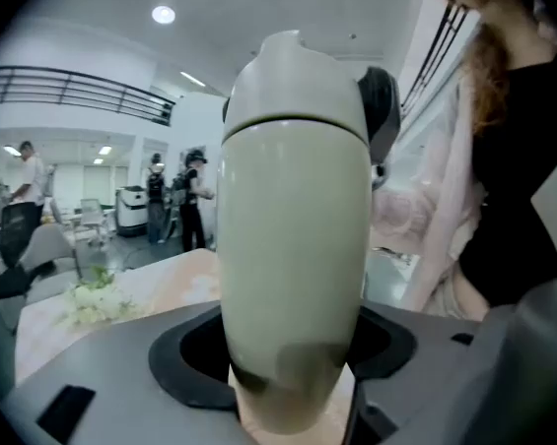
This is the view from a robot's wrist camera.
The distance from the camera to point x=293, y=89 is 12.9 cm.
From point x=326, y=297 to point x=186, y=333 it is 14.2 cm.
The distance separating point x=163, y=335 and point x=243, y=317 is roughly 10.4 cm.
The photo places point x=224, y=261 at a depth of 12.7 cm.
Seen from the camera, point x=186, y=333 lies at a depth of 11.5 cm.
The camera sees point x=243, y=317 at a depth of 11.3 cm.
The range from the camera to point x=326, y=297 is 12.0 cm.
